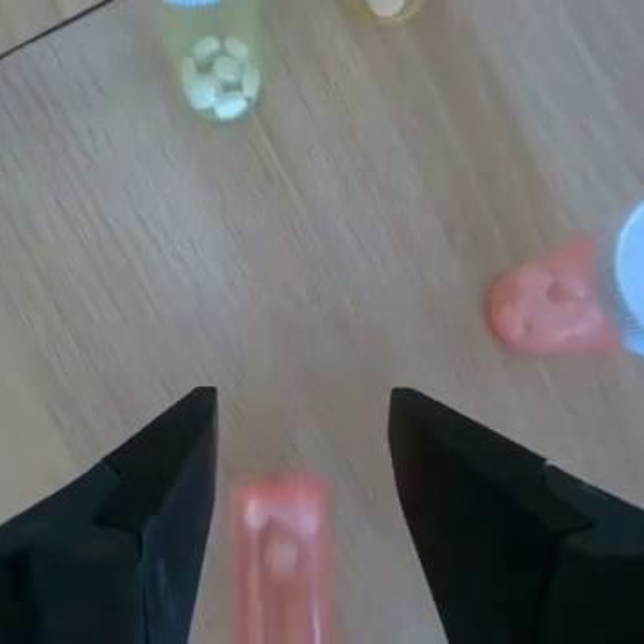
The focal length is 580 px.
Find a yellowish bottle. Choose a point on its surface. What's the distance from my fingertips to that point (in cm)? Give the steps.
Where the fingertips would meet: pixel (298, 419), depth ≈ 10.9 cm
Yellowish bottle: pixel (210, 27), depth ≈ 15.4 cm
Forward = object depth - fingertip depth = 15.4 - 10.9 = 4.5 cm
Right of the fingertips ≈ -1.9 cm
Down from the fingertips ≈ -9.7 cm
Straight-line distance = √(forward² + right² + down²) = √(4.5² + (-1.9)² + (-9.7)²) = 10.9 cm
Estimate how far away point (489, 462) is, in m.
0.073
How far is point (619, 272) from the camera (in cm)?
8.5
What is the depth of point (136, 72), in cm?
15.5
